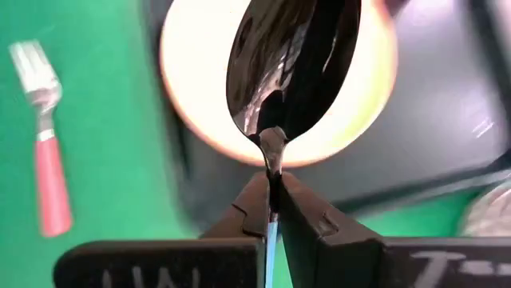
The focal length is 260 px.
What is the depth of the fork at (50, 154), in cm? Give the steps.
True size ≈ 21.0 cm
Edges: (30, 41), (64, 232)
Size in pixels = sqrt((64 - 30)^2 + (232 - 41)^2) = 194 px
Distance = focal length * true size / size in pixels = 260 * 21.0 / 194 = 28.1 cm
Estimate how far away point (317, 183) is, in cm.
27.3
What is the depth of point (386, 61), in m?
0.283
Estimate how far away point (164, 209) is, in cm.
27.8
